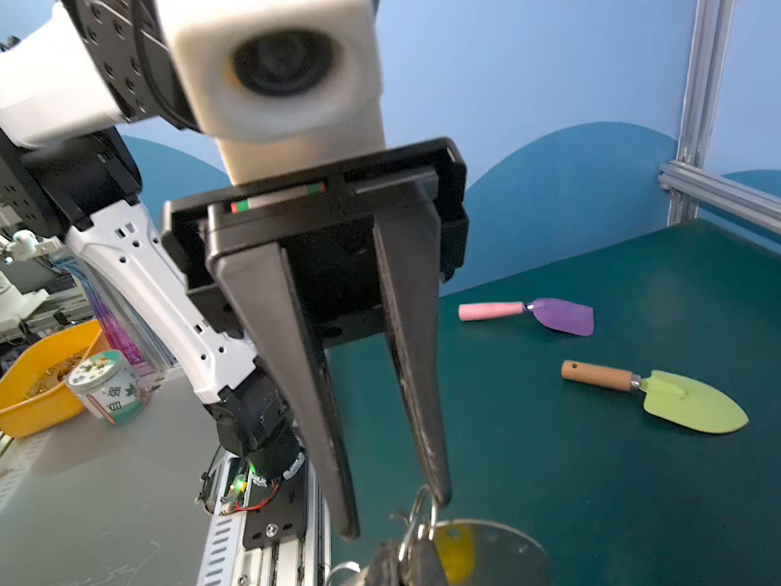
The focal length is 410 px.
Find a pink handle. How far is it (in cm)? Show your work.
Position in the image: (476, 312)
Opposite edges: (458, 312), (525, 309)
Span in pixels = sqrt((525 - 458)^2 + (312 - 309)^2) = 67 px
Real span: about 10.4 cm
Depth = focal length * real span / span in pixels = 410 * 10.4 / 67 = 63.6 cm
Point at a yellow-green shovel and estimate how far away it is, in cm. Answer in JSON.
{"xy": [685, 402], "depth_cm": 45.9}
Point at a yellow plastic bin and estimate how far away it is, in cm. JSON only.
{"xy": [20, 414], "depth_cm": 68.3}
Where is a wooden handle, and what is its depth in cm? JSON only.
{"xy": [615, 378], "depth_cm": 49.7}
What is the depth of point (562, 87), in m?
0.664
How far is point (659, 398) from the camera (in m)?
0.468
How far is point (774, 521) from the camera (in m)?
0.361
